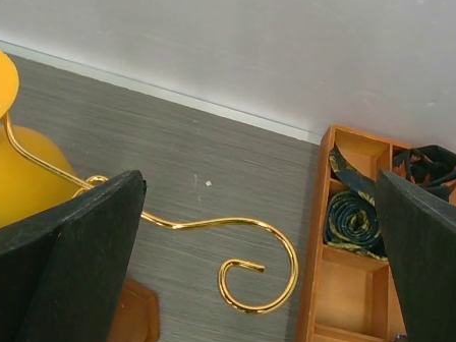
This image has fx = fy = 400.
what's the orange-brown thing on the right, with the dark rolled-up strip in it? It's a tray divided into compartments.
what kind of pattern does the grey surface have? wood grain
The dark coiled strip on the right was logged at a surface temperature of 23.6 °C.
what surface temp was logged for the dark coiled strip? 23.6 °C
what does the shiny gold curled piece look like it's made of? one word Metal
Hey, is the brown compartmented tray at (350, 290) within 80 centimetres of your fingertips right now? yes
